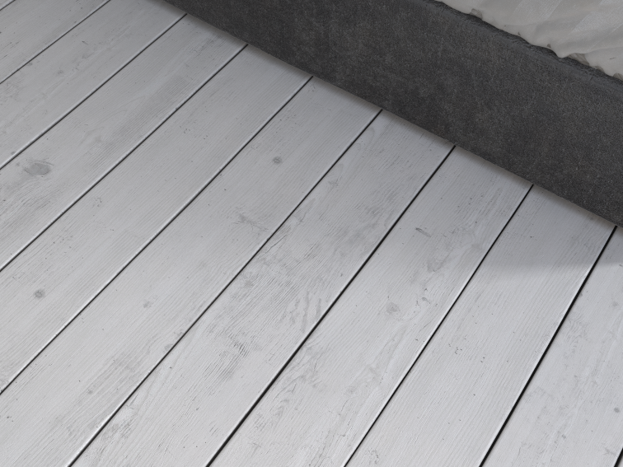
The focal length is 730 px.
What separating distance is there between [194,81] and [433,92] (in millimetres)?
522

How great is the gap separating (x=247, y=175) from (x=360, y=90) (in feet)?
0.93

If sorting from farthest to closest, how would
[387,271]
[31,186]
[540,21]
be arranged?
1. [31,186]
2. [387,271]
3. [540,21]

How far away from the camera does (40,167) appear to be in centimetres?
144

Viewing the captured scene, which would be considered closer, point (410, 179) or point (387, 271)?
point (387, 271)

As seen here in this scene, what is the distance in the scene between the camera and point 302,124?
59.2 inches

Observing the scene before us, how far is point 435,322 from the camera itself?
4.08 ft

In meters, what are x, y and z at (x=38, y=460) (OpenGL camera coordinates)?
(-0.41, -0.35, -1.11)

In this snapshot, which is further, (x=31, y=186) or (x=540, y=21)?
(x=31, y=186)

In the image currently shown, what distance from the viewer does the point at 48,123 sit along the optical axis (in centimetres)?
151

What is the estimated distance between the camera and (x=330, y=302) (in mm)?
1268

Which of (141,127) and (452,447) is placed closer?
(452,447)

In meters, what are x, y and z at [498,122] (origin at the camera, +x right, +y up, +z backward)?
(0.34, 0.20, -1.31)

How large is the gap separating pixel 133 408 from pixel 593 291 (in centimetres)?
81

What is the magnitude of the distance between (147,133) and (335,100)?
1.28ft

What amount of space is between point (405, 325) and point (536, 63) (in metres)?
0.48

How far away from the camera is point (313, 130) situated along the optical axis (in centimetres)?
149

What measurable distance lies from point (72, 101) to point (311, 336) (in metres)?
0.74

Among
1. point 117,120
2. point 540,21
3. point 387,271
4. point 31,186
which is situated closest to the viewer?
point 540,21

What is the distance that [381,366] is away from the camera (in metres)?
1.20

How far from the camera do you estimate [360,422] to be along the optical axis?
1143 mm

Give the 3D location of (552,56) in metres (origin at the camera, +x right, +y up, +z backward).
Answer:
(0.38, 0.28, -1.16)

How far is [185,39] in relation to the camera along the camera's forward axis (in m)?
1.65
